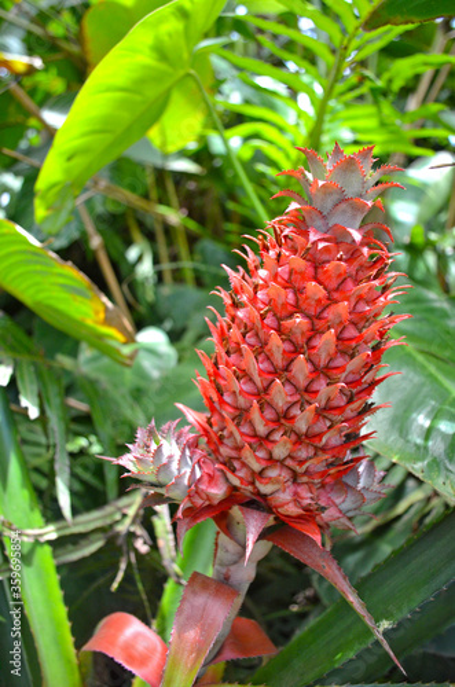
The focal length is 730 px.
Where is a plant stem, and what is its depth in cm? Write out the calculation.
Pixel: (231, 153)
Opposite edges: (193, 70), (265, 223)
Apparent size = sqrt((265 - 193)^2 + (223 - 70)^2) = 169 px
Actual size: about 13.4 cm
Distance = focal length * actual size / apparent size = 730 * 13.4 / 169 = 57.9 cm
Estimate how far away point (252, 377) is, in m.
0.356
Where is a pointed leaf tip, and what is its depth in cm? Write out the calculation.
Pixel: (329, 573)
Opposite edges: (283, 528), (404, 673)
Apparent size = sqrt((404 - 283)^2 + (673 - 528)^2) = 189 px
Actual size: about 9.3 cm
Distance = focal length * actual size / apparent size = 730 * 9.3 / 189 = 35.9 cm
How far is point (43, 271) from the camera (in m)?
0.500
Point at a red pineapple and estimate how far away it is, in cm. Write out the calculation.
Pixel: (300, 356)
Opposite edges: (267, 510), (341, 150)
Apparent size = sqrt((341 - 267)^2 + (510 - 150)^2) = 368 px
Actual size: about 17.9 cm
Distance = focal length * actual size / apparent size = 730 * 17.9 / 368 = 35.5 cm
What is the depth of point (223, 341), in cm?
38.1
